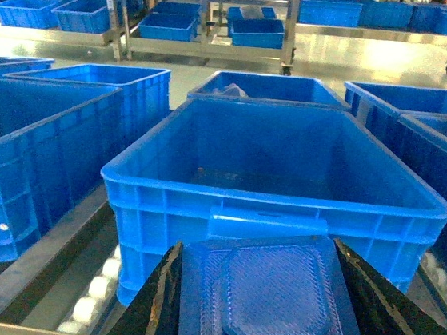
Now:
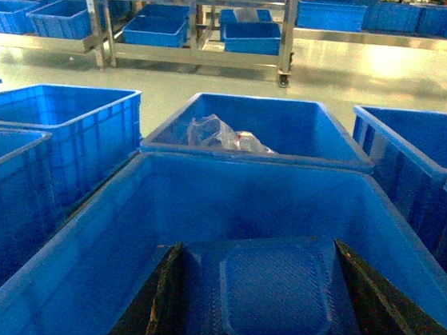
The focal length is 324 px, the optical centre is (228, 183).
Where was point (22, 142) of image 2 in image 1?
[101, 92]
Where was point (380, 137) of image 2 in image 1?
[363, 100]
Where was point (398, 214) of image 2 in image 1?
[361, 125]
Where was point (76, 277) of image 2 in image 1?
[167, 150]
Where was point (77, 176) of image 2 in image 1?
[131, 126]
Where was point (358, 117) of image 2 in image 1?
[348, 89]
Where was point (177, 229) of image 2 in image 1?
[211, 156]
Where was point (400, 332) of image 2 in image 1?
on the gripper
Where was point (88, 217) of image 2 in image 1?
[171, 119]
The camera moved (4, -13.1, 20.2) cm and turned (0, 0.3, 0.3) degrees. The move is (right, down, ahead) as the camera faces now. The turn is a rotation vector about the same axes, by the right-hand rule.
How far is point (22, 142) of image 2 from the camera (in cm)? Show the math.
Same point in image 1: (101, 92)
Lens distortion: small
Corrected for the turn = (101, 92) rotated by (0, -0.3, -0.3) degrees = (99, 92)
Disparity in x = 99 − 22 = 77 px
Pixels from centre = 99 − 228 = -129 px
Depth = (focal length × move right − pixels from centre × move ahead) ÷ disparity = (324 × 4 − (-129) × 20.2) ÷ 77 = (1296 − (-2605.8)) ÷ 77 = 3901.8 ÷ 77 = 50.7 cm
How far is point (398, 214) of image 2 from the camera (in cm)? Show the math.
Same point in image 1: (361, 125)
Lens distortion: small
Corrected for the turn = (361, 125) rotated by (0, -0.3, -0.3) degrees = (359, 124)
Disparity in y = 124 − 214 = -90 px
Pixels from centre = 124 − 183 = -59 px
Depth = (focal length × move down − pixels from centre × move ahead) ÷ disparity = (324 × (-13.1) − (-59) × 20.2) ÷ (-90) = (-4244.4 − (-1191.8)) ÷ (-90) = -3052.6 ÷ (-90) = 33.9 cm
